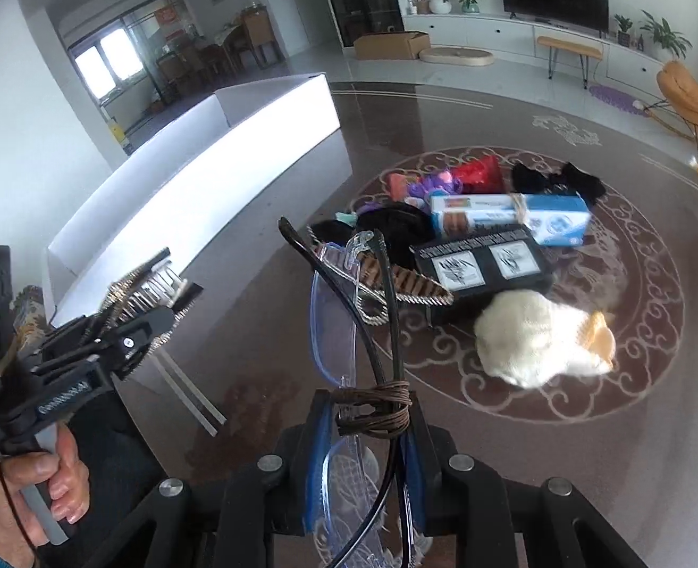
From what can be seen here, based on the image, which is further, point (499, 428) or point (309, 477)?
point (499, 428)

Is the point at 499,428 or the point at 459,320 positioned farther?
the point at 459,320

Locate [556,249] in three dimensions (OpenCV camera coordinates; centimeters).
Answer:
(18.1, -3.4, 24.3)

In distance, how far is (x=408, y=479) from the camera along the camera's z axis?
77 mm

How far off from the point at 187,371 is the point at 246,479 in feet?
0.785

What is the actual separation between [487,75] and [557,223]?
8.063ft

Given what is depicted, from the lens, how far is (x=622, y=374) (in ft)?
0.543

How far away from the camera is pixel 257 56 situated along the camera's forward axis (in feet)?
11.950

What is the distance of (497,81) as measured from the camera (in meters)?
1.846

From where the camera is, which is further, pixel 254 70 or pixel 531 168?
pixel 254 70

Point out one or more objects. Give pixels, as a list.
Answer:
- glasses [341,324]

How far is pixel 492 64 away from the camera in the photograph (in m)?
2.121

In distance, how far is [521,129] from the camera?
0.380 m

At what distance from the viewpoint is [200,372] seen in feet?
0.858

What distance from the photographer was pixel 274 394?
23.1 centimetres

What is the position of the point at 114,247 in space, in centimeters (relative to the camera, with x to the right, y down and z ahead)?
(-24.6, -4.4, 27.6)

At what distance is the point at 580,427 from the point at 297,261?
0.902 ft

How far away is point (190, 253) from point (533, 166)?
0.416 metres
